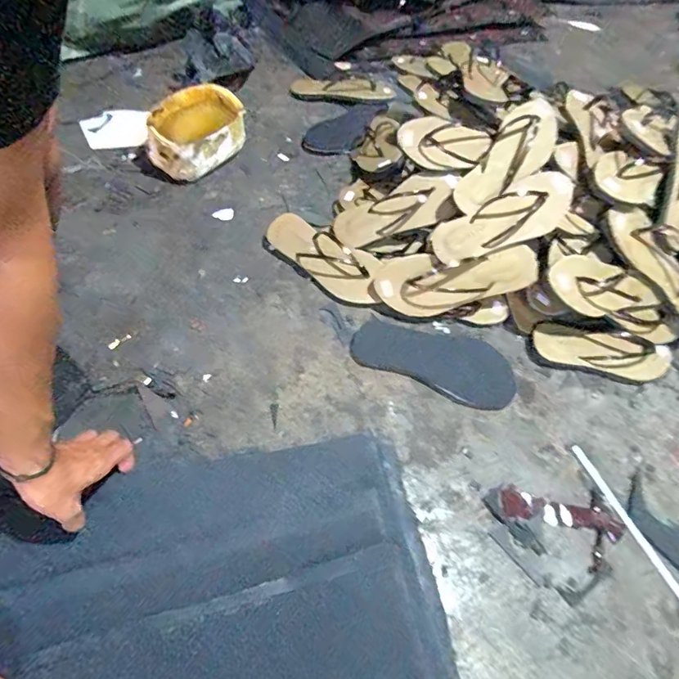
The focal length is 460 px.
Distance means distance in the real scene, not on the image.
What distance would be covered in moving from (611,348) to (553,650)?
1.447 ft

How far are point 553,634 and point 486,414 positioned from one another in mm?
277

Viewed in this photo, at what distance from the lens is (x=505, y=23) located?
1430 millimetres

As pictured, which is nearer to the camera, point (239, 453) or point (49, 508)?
point (49, 508)

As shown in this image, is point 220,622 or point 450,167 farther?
point 450,167

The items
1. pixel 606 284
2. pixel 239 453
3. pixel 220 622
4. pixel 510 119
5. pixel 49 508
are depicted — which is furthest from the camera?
pixel 510 119

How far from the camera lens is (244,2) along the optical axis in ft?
3.83

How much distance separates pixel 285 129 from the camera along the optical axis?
1037 millimetres

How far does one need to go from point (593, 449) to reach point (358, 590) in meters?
0.40

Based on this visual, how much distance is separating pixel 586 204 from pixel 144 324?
713 mm

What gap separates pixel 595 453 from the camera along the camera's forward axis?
2.184 feet

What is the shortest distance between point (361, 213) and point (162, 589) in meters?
0.64

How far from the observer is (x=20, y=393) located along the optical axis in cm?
35.4

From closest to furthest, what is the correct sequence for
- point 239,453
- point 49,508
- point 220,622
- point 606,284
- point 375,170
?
point 49,508 → point 220,622 → point 239,453 → point 606,284 → point 375,170

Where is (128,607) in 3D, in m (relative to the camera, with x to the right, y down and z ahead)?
(-0.232, 0.294, 0.505)

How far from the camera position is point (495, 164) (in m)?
0.76

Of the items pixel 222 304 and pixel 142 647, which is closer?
pixel 142 647

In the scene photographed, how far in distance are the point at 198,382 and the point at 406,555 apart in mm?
361

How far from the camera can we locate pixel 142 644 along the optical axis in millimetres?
489

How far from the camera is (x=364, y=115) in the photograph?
1.06 meters

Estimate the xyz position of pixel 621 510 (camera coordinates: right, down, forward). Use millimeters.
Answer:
(377, 229, 615)

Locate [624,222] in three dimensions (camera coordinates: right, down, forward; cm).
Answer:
(44.9, -18.5, 72.4)

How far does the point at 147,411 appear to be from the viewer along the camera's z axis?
2.024ft
